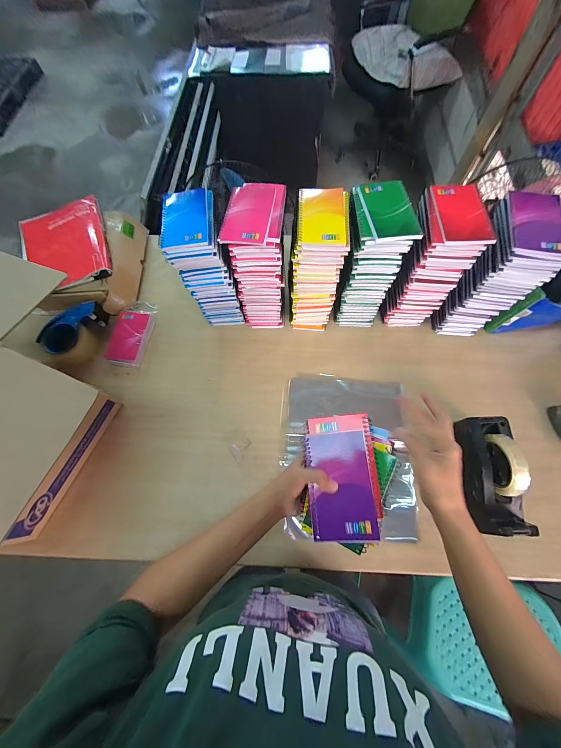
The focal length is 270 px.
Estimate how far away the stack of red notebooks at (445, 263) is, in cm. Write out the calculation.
Edges: (470, 184), (419, 326)
True span: about 33.0 cm
Span in pixels = sqrt((470 - 419)^2 + (326 - 184)^2) = 151 px
Distance = focal length * true span / span in pixels = 270 * 33.0 / 151 = 59.0 cm
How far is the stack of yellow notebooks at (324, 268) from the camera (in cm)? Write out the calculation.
Edges: (327, 189), (311, 330)
True span: about 31.1 cm
Span in pixels = sqrt((327 - 311)^2 + (330 - 189)^2) = 142 px
Distance = focal length * true span / span in pixels = 270 * 31.1 / 142 = 59.1 cm
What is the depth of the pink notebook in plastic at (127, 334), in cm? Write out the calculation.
Edges: (143, 302), (119, 365)
True span: about 16.8 cm
Span in pixels = sqrt((143 - 119)^2 + (365 - 302)^2) = 67 px
Distance = focal length * true span / span in pixels = 270 * 16.8 / 67 = 67.7 cm
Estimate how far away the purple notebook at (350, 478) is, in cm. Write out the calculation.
Edges: (334, 432), (348, 542)
True span: about 14.2 cm
Span in pixels = sqrt((348 - 334)^2 + (542 - 432)^2) = 111 px
Distance = focal length * true span / span in pixels = 270 * 14.2 / 111 = 34.5 cm
